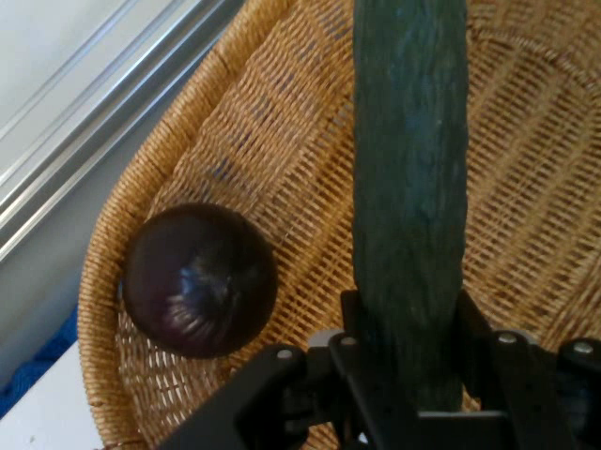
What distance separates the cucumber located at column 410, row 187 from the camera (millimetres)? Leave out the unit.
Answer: 145
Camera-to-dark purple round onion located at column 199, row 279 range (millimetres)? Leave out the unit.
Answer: 263
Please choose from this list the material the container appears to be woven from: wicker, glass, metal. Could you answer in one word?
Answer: Wicker
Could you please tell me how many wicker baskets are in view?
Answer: One basket
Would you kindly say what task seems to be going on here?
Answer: The gripper seems to be picking up a long green vegetable from a basket or placing it there.
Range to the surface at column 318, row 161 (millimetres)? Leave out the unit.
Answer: 350
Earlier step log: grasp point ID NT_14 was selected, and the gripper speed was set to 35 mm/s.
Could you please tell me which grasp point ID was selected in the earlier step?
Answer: The grasp point ID selected was NT_14.
